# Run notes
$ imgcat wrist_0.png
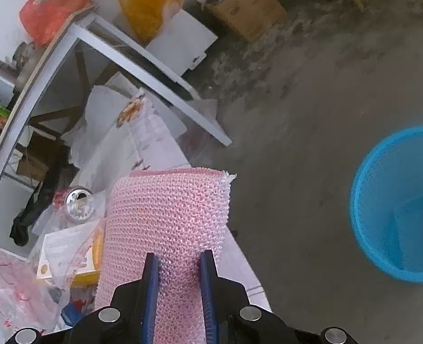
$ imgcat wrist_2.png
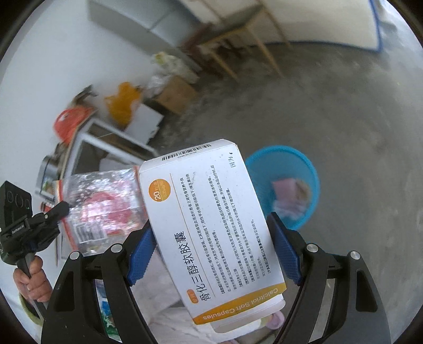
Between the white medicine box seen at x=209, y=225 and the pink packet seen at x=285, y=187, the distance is 0.48 meters.
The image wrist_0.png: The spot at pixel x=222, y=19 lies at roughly 1.24 meters from the camera.
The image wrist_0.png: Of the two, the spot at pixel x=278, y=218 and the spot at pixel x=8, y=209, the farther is the spot at pixel x=8, y=209.
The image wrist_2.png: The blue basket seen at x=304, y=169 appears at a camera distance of 0.39 meters.
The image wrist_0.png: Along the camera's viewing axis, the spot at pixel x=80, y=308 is 0.30 meters out.
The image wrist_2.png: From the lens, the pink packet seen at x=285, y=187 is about 0.51 meters away.
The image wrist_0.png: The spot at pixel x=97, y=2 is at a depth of 1.53 meters.
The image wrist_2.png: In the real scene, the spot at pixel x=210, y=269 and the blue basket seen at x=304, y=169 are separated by 0.40 meters, point to point.
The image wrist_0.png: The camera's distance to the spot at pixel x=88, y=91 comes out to 1.59 meters.
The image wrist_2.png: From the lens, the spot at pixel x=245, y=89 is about 0.94 meters away.
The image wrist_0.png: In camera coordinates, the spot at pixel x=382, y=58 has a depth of 0.71 meters.
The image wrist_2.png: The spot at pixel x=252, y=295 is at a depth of 0.08 meters.
